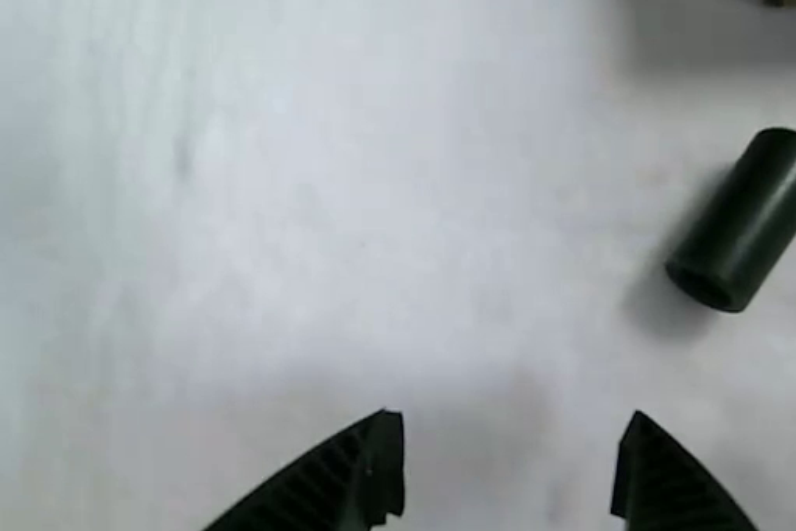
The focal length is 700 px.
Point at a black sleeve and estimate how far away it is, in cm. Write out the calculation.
Pixel: (750, 220)
Edges: (715, 192), (789, 243)
Apparent size = √((789 − 715)² + (243 − 192)²) = 90 px
True size ≈ 1.7 cm
Distance from the camera = focal length × true size / apparent size = 700 × 1.7 / 90 = 13.2 cm
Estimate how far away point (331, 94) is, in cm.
16.8
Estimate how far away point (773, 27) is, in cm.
16.3
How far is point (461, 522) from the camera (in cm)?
14.6
